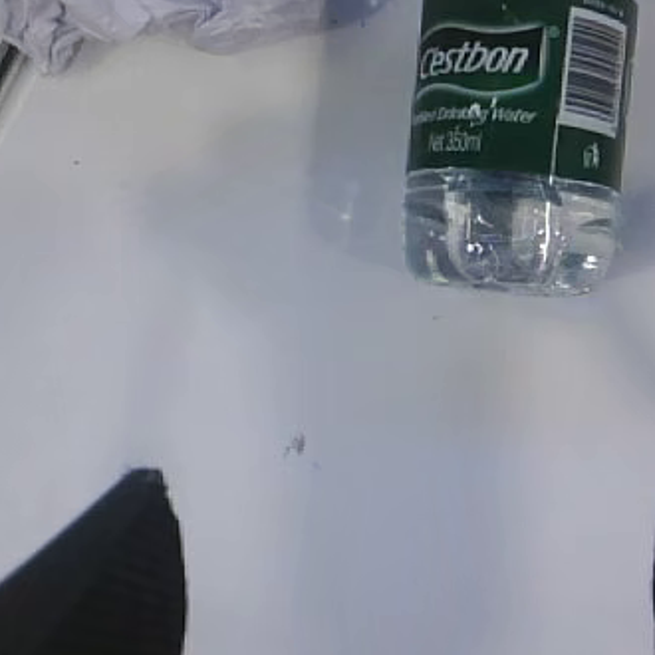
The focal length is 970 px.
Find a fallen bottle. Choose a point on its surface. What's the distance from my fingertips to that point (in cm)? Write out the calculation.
Where the fingertips would meet: pixel (411, 496), depth ≈ 12.1 cm
Fallen bottle: pixel (521, 70), depth ≈ 25.5 cm
Forward = object depth - fingertip depth = 25.5 - 12.1 = 13.4 cm
Right of the fingertips ≈ 2.7 cm
Down from the fingertips ≈ -8.3 cm
Straight-line distance = √(forward² + right² + down²) = √(13.4² + 2.7² + (-8.3)²) = 16.0 cm
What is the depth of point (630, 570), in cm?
30.3
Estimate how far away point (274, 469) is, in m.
0.32
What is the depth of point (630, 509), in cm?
30.4
